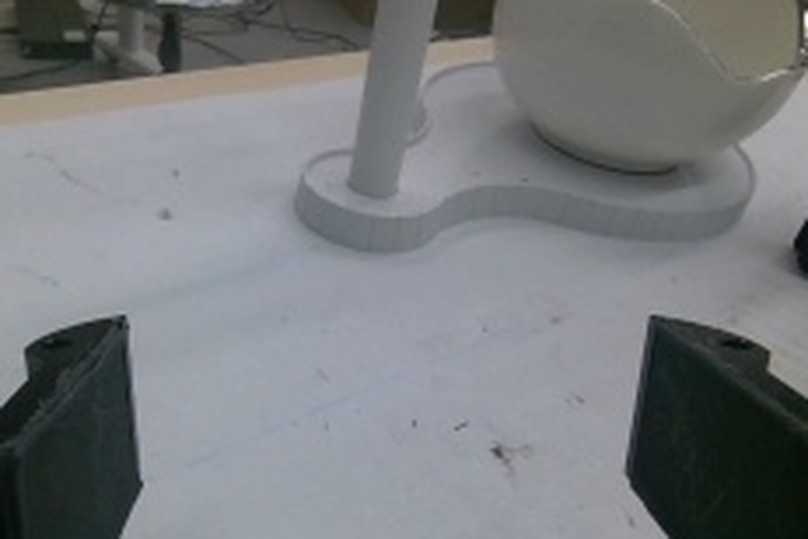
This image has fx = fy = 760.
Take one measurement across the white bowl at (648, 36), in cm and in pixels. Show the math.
Physical span ≈ 13.2 cm
Opposite edges: (498, 56), (806, 56)
Span in the image = 806 - 498 = 308 px
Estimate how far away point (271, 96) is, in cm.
39.2
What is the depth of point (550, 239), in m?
0.32
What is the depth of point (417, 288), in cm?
27.9
